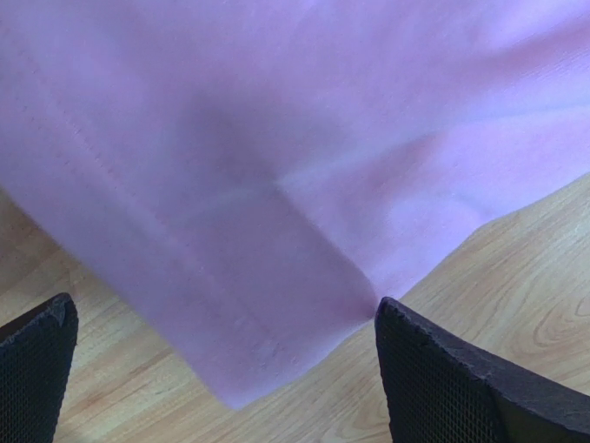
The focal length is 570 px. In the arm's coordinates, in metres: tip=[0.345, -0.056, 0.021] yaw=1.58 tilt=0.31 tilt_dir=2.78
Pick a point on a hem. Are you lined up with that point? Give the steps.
Hem: at (159, 247)
Spot straight below the gripper: (220, 290)
Gap right in the picture ≈ -0.016 m
Gap up in the picture ≈ 0.015 m
Picture right, in the arm's axes = (cos(yaw), sin(yaw)) = (cos(1.58), sin(1.58)) = (-0.009, 1.000)
Picture up, in the arm's axes = (-sin(yaw), cos(yaw)) = (-1.000, -0.009)
Move = gap right × picture right + gap up × picture up = -0.016 × (-0.009, 1.000) + 0.015 × (-1.000, -0.009) = (-0.015, -0.016) m
Goal = tip + move = (0.345, -0.056) + (-0.015, -0.016) = (0.330, -0.072) m
Length of the move = √((-0.015)² + (-0.016)²) = 0.022 m
Lined up (within 0.02 m)? 0.022 ≥ 0.02, so no
